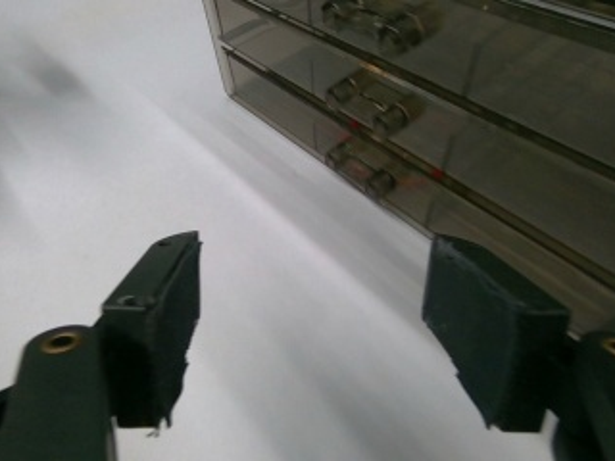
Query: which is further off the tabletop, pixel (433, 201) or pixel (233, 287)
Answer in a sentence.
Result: It's pixel (433, 201).
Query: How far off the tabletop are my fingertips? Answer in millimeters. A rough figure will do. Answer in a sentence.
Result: I'd estimate 65 mm.
